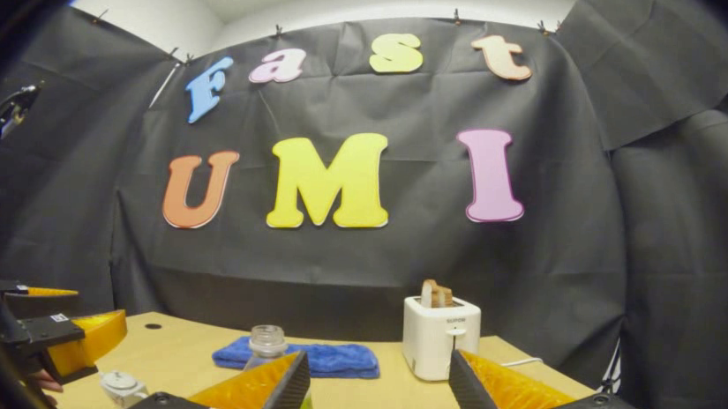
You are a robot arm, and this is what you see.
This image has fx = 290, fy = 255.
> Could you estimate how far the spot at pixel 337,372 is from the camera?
Approximately 447 millimetres.
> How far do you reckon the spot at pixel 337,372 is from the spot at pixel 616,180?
Approximately 942 millimetres.
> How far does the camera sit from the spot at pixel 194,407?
Depth: 58 millimetres.
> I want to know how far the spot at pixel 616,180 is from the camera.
Approximately 590 millimetres.
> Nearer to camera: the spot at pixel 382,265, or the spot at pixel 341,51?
the spot at pixel 382,265
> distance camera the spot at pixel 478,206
The depth is 687 millimetres.
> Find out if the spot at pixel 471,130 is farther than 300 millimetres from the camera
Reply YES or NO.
YES.
